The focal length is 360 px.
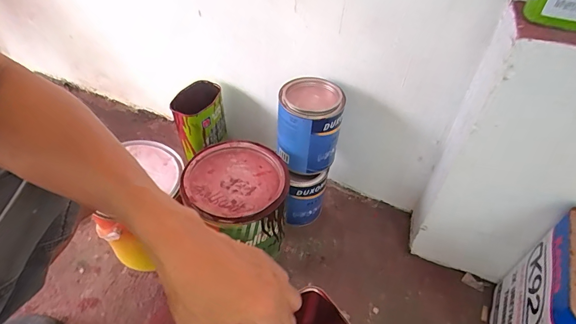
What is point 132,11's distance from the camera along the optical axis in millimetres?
734

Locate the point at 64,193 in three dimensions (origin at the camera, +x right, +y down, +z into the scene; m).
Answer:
(-0.191, 0.027, 0.311)

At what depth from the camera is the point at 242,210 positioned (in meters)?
0.508

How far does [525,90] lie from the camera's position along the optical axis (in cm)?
41.2

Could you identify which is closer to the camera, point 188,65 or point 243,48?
point 243,48

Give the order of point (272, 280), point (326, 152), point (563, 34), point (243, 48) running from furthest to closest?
1. point (243, 48)
2. point (326, 152)
3. point (563, 34)
4. point (272, 280)

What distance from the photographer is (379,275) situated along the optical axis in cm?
65.3

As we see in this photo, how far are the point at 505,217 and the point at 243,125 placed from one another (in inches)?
19.81

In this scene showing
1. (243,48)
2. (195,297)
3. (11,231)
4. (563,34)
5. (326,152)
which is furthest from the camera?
(243,48)

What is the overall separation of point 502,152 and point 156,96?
2.313 feet

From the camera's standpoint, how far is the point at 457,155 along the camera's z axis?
522 mm

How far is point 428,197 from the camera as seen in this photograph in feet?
1.983

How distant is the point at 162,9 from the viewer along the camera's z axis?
0.704 metres

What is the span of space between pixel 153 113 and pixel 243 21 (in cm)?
38.1

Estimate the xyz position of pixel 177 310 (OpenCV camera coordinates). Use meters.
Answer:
(-0.085, 0.115, 0.280)

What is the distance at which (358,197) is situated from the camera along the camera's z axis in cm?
76.5

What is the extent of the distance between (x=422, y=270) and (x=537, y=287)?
0.203 meters

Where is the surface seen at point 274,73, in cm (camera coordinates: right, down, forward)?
(-2.5, -16.0, 65.8)

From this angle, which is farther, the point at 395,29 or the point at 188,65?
the point at 188,65

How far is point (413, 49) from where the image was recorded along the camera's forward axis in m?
0.554

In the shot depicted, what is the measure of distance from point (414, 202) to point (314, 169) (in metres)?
0.228

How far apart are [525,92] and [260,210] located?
0.354 metres

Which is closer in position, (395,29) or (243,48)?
(395,29)
